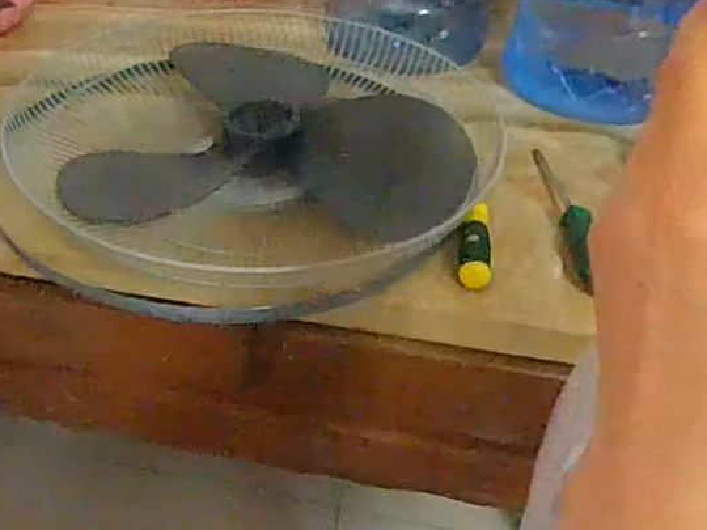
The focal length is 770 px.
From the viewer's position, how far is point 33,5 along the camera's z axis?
3.176 feet

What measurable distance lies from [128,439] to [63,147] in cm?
39.1

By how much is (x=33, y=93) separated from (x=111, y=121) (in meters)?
0.082

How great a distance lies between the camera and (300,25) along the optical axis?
1037 mm

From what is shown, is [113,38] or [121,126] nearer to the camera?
[121,126]

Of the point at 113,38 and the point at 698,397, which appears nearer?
the point at 698,397

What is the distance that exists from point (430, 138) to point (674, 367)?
0.551 meters

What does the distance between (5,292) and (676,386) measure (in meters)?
0.718

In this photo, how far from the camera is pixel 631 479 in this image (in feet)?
0.687

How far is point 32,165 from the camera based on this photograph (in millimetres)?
672

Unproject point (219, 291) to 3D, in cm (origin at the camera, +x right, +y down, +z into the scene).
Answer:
(-11.7, 2.1, 64.4)

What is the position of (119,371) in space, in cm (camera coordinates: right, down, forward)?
(-28.4, 12.7, 90.0)

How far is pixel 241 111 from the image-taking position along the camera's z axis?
0.702 meters

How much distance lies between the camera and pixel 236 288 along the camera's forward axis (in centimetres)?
65.0

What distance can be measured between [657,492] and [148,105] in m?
0.719

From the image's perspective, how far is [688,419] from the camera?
203mm

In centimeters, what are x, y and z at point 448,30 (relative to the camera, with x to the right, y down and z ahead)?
(10.8, -28.1, 93.0)

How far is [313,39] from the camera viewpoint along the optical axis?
103.4 centimetres

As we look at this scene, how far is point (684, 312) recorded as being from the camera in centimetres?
20.4

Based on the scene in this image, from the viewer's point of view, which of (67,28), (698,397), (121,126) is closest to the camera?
(698,397)

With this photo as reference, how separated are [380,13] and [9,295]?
0.537 meters

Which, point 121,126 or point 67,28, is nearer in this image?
point 121,126

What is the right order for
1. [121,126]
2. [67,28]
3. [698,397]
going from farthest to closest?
[67,28]
[121,126]
[698,397]
